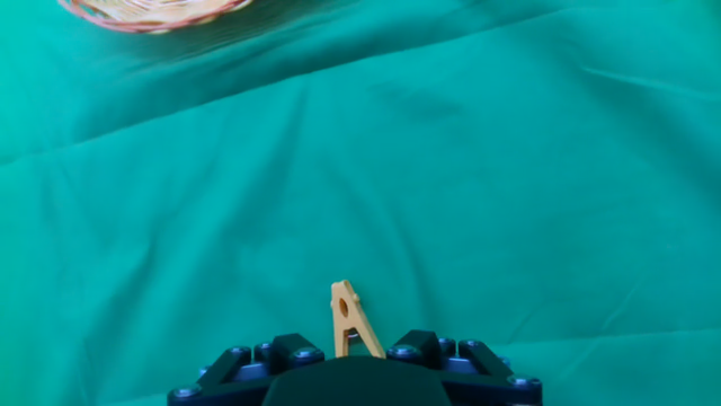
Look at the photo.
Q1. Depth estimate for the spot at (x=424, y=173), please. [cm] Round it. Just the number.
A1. 30

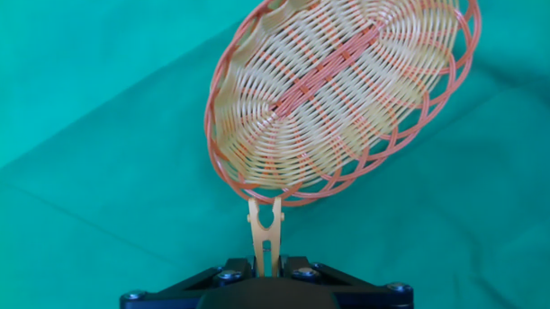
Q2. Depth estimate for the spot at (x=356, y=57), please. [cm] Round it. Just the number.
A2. 30

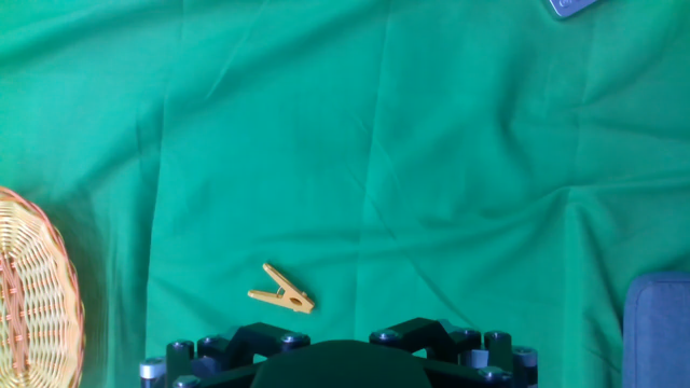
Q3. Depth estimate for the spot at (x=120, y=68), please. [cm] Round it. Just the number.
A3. 42

